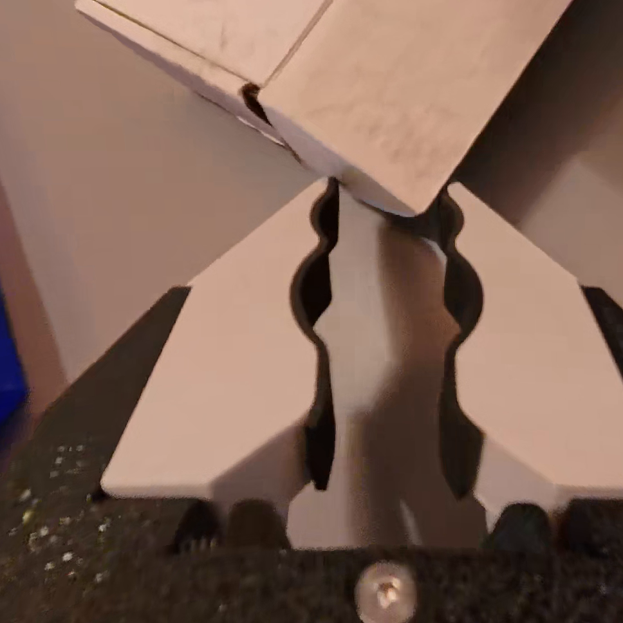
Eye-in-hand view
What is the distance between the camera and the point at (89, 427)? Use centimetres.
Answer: About 7.9 cm.
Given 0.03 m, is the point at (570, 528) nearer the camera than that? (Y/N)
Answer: N.
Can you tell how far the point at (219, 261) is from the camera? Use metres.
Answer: That's 0.105 m.
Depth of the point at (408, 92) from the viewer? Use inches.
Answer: It's roughly 4.7 in from the lens.
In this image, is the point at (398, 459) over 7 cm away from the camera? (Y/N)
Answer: Y.
